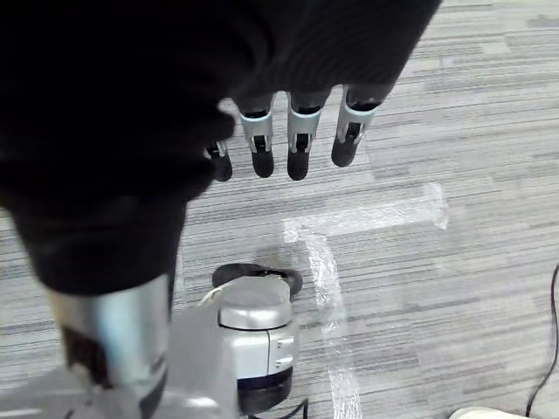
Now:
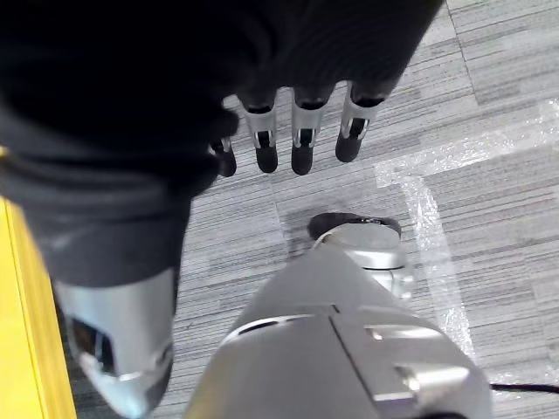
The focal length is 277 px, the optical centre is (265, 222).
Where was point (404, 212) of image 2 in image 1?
[307, 269]
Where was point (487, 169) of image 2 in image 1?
[380, 236]
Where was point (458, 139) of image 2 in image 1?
[357, 206]
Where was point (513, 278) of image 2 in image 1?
[400, 343]
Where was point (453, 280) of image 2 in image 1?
[347, 342]
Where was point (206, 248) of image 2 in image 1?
hidden
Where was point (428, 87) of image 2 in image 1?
hidden
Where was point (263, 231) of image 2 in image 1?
hidden
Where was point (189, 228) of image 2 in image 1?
hidden
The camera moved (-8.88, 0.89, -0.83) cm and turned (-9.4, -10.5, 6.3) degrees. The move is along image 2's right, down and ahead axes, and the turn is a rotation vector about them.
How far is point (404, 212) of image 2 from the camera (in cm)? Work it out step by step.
Match in image 1: (307, 269)
Lens distortion: small
Without the rotation = (307, 269) rotated by (9.4, 10.5, -6.3) degrees = (363, 216)
Parallax in x = 363 - 404 = -41 px
Pixels from centre = 363 - 265 = 98 px
Depth = (focal length × move right - pixels from centre × move ahead) / parallax = (277 × (-8.88) - 98 × (-0.83)) / (-41) = (-2459.76 - (-81.34)) / (-41) = -2378.42 / (-41) = 58.0 cm
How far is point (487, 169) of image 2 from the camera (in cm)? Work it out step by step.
Match in image 1: (380, 236)
Lens distortion: small
Without the rotation = (380, 236) rotated by (9.4, 10.5, -6.3) degrees = (445, 172)
Parallax in x = 445 - 487 = -42 px
Pixels from centre = 445 - 265 = 180 px
Depth = (focal length × move right - pixels from centre × move ahead) / parallax = (277 × (-8.88) - 180 × (-0.83)) / (-42) = (-2459.76 - (-149.4)) / (-42) = -2310.36 / (-42) = 55.0 cm
